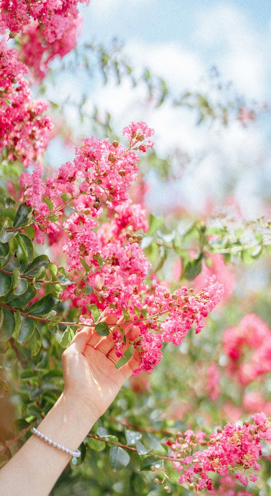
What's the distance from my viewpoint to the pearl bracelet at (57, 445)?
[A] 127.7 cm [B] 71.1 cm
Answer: [B]
